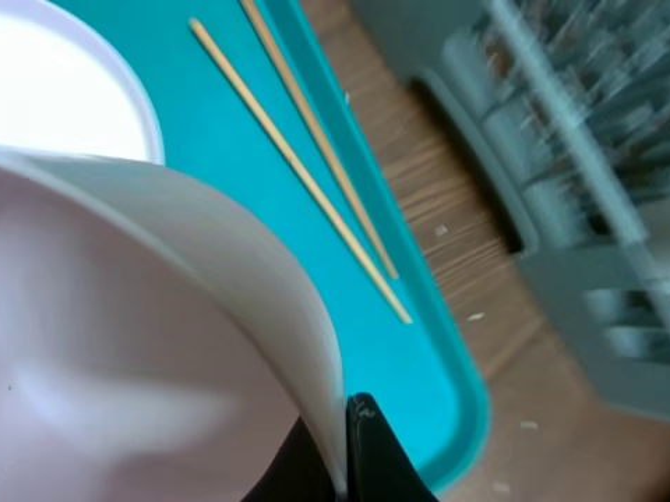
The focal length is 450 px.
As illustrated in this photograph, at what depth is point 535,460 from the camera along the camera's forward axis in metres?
0.350

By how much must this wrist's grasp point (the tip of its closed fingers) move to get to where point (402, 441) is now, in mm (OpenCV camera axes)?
(47, 99, 220)

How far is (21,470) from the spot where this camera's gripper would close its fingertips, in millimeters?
86

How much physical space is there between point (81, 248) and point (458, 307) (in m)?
0.273

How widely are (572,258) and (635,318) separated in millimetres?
54

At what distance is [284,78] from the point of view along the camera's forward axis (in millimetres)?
296

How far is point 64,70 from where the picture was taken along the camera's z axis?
25.8cm

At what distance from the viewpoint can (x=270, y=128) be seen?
0.291 metres

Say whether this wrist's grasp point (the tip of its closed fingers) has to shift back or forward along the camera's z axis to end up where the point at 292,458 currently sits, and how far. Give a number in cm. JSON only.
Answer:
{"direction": "back", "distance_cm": 3.0}

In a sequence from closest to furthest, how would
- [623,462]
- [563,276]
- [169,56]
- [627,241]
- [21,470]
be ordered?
1. [21,470]
2. [627,241]
3. [169,56]
4. [563,276]
5. [623,462]

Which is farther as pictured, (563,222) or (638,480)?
(638,480)

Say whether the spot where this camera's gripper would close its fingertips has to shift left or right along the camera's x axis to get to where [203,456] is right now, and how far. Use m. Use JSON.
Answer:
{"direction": "left", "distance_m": 0.037}

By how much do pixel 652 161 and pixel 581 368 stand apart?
0.592 ft

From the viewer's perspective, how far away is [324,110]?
302 millimetres

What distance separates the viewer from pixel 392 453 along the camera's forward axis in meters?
0.066

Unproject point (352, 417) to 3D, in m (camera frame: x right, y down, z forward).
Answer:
(0.003, 0.030, 0.080)

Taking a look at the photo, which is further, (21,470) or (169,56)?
(169,56)

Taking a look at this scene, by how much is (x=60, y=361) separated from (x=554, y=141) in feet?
0.856

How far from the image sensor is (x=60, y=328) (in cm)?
12.4

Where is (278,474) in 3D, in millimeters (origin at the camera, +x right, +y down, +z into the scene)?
(-8, 30, 61)

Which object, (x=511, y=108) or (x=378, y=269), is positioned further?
(x=378, y=269)

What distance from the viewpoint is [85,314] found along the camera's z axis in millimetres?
123

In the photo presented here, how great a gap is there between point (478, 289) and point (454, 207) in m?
0.065

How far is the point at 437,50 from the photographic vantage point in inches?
11.13

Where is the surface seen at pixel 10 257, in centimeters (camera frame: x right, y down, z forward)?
(-8.1, 0.2, 11.3)

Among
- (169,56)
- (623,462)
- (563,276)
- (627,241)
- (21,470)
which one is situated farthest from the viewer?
(623,462)

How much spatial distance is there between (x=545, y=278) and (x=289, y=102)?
22.0 centimetres
